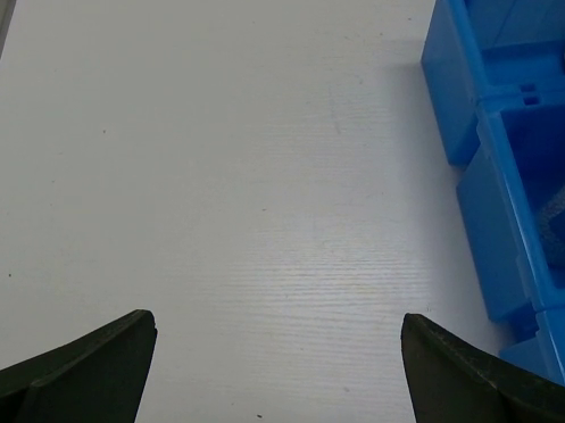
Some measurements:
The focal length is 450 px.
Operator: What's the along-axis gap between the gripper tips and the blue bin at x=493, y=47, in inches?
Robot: The blue bin at x=493, y=47: 15.2 in.
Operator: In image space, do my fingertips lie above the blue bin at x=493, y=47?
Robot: No.
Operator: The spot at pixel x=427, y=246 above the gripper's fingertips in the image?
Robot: Yes.
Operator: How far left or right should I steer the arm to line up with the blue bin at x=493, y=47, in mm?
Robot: About 211 mm to the right, I think.
